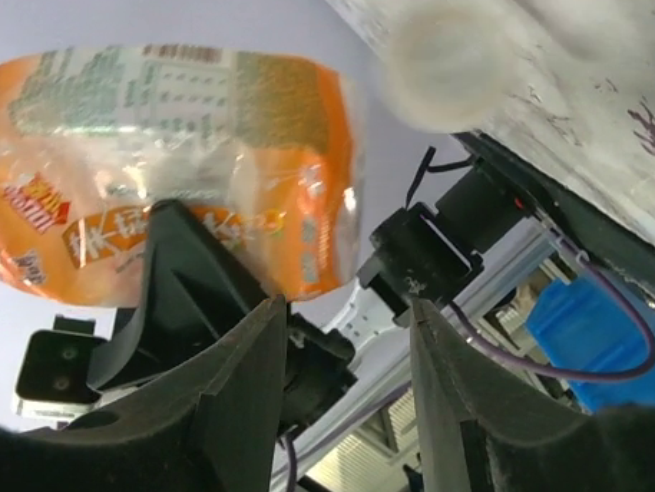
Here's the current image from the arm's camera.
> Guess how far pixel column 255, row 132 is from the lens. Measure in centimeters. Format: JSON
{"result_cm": 18.8}
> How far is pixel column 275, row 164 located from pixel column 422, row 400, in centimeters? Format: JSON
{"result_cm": 10.6}
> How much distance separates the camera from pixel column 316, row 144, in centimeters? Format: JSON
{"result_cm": 19.1}
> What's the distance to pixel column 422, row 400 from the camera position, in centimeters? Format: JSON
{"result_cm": 11.3}
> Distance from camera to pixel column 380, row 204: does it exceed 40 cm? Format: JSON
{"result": true}
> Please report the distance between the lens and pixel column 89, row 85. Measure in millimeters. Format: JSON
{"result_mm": 185}
